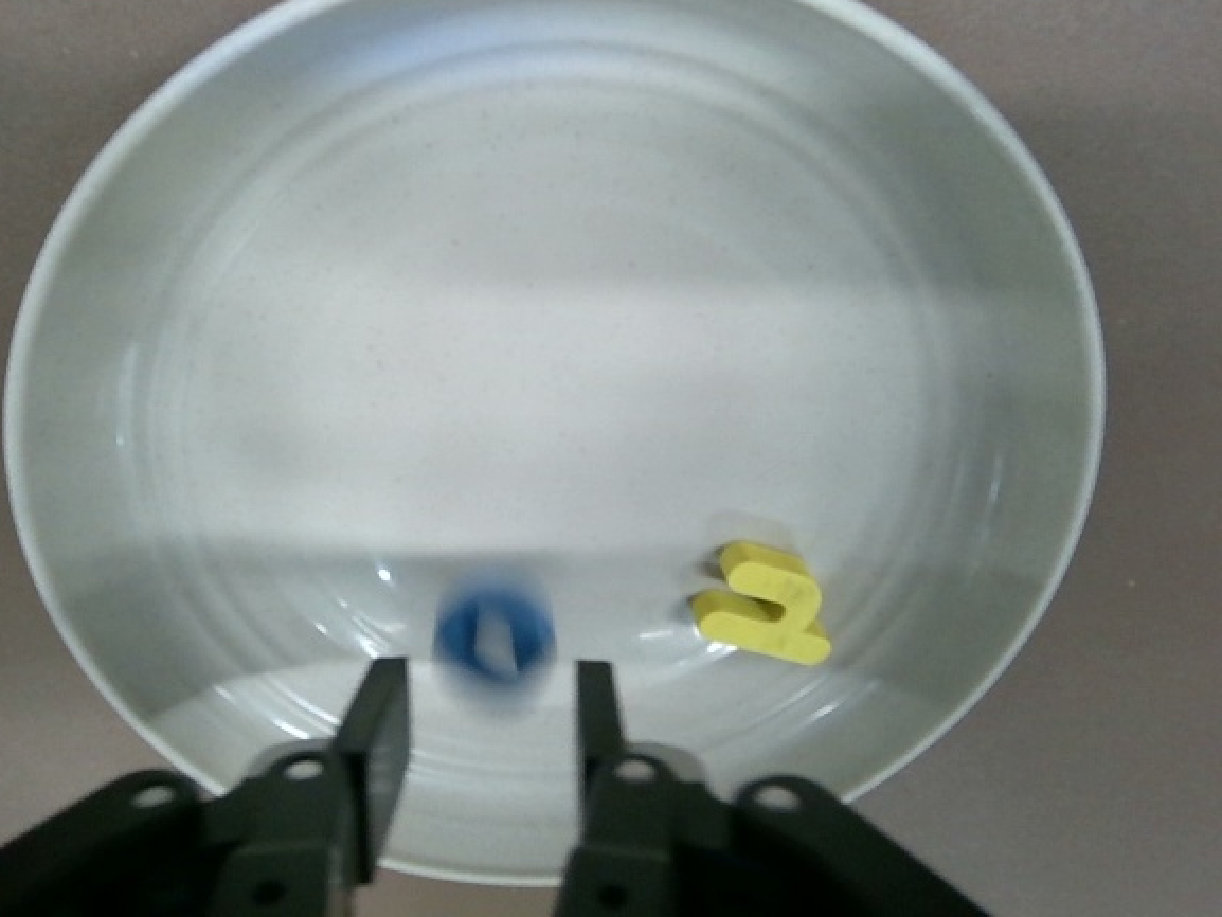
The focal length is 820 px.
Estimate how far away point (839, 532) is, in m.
0.179
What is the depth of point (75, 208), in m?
0.121
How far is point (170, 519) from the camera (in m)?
0.165
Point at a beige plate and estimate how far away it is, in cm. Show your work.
Pixel: (545, 280)
Endpoints: (26, 552), (1076, 248)
Apparent span = √((1076 − 26)² + (552 − 248)²) = 1093 px
Physical span ≈ 18.8 cm
Distance from the camera = focal length × physical span ÷ apparent span = 820 × 18.8 ÷ 1093 = 14.1 cm
